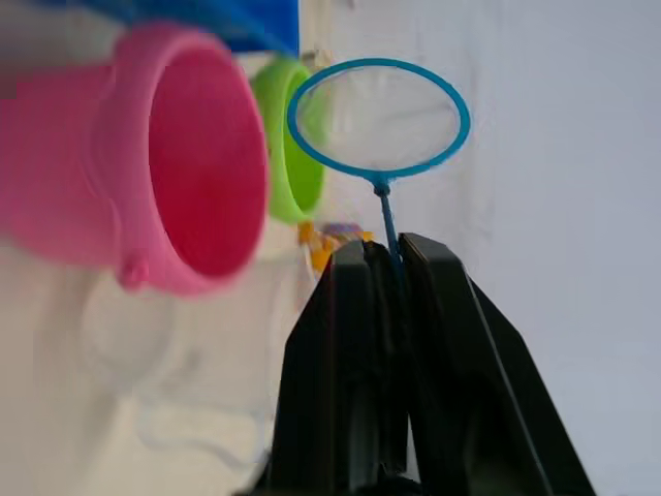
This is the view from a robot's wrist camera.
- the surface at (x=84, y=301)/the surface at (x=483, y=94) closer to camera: surface at (x=84, y=301)
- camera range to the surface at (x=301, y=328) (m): 0.07
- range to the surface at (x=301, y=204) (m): 0.31
